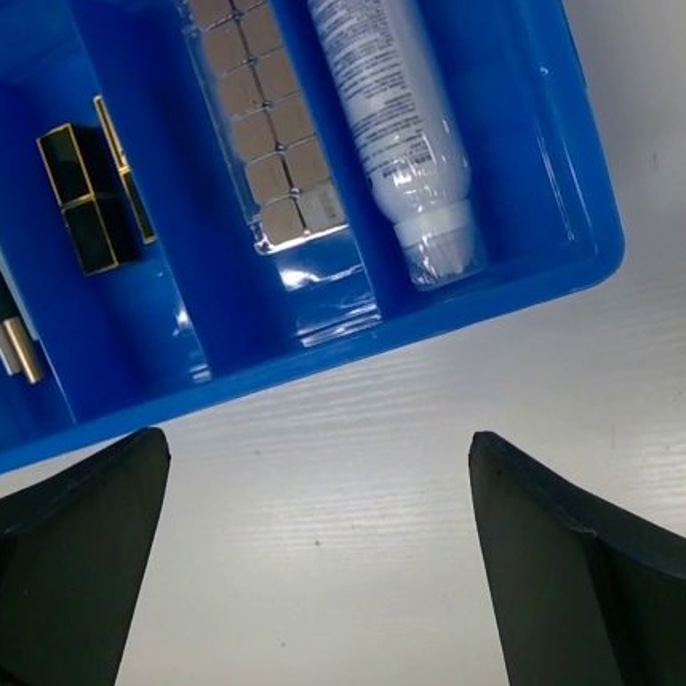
Q1. Tell me how much farther the gripper must advance to line up with the white tube at [374, 39]. I need it in centimetres.
A1. 17.2 centimetres

Q2. The white tube at [374, 39] sideways from the fingers: how far? I need it in centimetres.
A2. Right: 1.8 centimetres

